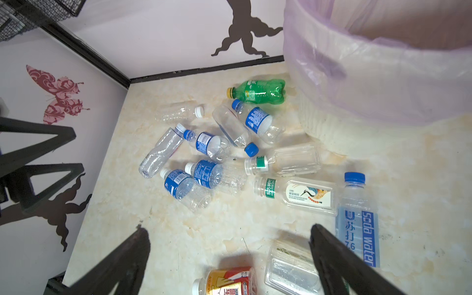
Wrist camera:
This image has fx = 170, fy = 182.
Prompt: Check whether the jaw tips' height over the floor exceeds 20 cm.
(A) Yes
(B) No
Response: (A) Yes

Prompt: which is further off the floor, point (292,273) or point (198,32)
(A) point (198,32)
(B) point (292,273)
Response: (A) point (198,32)

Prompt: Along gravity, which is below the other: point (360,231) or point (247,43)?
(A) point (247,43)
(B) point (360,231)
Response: (A) point (247,43)

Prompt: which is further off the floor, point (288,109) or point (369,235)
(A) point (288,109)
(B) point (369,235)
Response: (B) point (369,235)

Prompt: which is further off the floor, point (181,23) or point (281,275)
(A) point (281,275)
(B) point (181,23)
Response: (B) point (181,23)

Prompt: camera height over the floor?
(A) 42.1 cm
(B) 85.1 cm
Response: (A) 42.1 cm

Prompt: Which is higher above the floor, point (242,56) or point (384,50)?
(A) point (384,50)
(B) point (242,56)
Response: (A) point (384,50)

